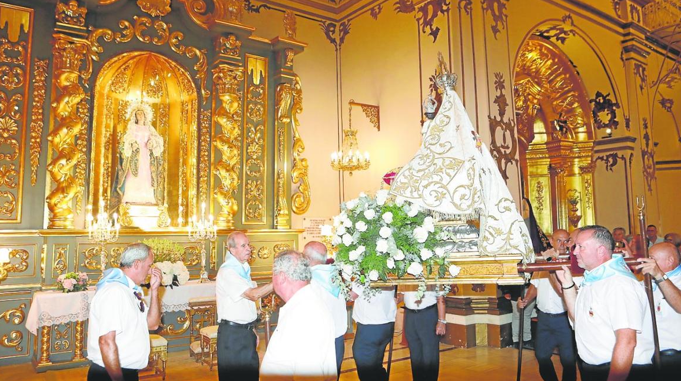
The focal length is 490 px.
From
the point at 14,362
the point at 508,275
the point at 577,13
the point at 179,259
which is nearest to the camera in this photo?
the point at 508,275

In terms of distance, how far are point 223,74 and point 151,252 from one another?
5.26 m

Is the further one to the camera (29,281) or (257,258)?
(257,258)

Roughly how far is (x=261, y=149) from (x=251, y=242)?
1588 mm

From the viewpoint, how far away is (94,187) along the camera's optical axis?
702cm

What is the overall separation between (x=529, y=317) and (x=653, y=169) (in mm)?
5778

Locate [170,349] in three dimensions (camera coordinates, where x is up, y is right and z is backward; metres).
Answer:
(-2.21, -2.35, -6.78)

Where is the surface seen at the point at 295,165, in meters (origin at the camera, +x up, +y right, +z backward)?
(0.45, -0.82, -8.80)

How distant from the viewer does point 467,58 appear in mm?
7515

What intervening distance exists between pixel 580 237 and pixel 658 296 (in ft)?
3.47

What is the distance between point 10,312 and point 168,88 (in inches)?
153

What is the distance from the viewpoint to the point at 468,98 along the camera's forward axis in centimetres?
738

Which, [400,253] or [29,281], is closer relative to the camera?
[400,253]

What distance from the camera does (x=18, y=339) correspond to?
6.14 meters

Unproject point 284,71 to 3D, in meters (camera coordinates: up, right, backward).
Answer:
(2.07, -0.97, -8.55)

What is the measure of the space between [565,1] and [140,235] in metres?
8.46

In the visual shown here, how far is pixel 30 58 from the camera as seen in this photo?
6.61 meters

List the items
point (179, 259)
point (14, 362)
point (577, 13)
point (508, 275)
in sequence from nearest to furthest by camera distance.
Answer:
point (508, 275) → point (14, 362) → point (179, 259) → point (577, 13)

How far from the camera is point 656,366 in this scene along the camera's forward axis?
2.66m

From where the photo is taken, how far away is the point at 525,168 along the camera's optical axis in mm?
11542

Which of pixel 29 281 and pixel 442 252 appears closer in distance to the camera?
pixel 442 252

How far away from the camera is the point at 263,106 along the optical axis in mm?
8378

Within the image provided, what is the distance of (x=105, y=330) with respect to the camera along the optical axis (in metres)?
2.87
